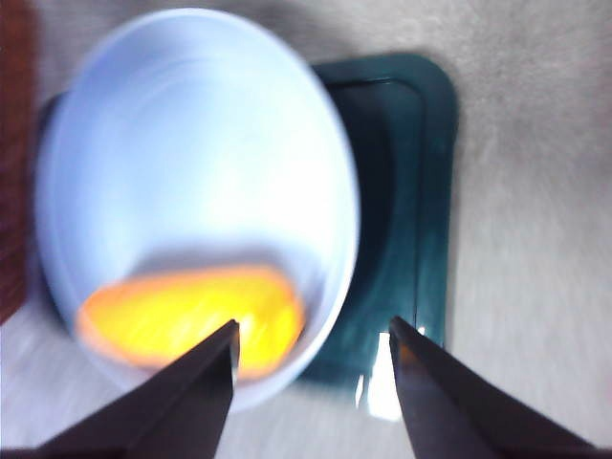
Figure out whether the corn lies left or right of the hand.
Left!
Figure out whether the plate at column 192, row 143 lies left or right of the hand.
Left!
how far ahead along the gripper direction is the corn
The corn is 6.5 centimeters ahead.
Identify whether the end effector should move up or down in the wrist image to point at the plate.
That's a move up.
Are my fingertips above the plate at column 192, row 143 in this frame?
No.
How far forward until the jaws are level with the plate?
Looks like 14.0 centimeters.
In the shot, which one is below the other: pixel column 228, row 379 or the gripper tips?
In the shot, pixel column 228, row 379 is below the gripper tips.
